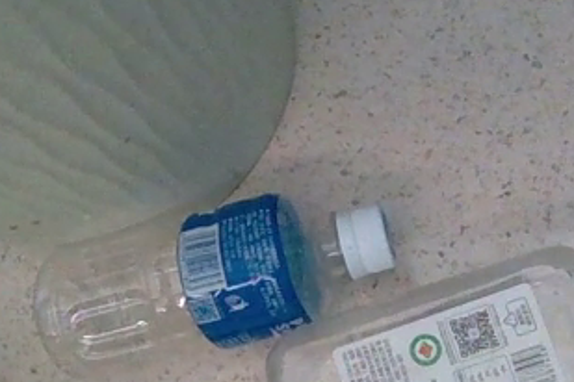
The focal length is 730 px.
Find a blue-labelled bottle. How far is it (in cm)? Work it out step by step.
Location: (249, 269)
Edges: (35, 318), (389, 239)
Size in the image = √((389 − 35)² + (318 − 239)²) = 363 px
Real size ≈ 15.9 cm
Distance = focal length × real size ÷ size in the image = 730 × 15.9 ÷ 363 = 32.0 cm
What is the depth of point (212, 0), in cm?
28.5
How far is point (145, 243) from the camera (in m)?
0.328
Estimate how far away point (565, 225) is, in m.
0.341
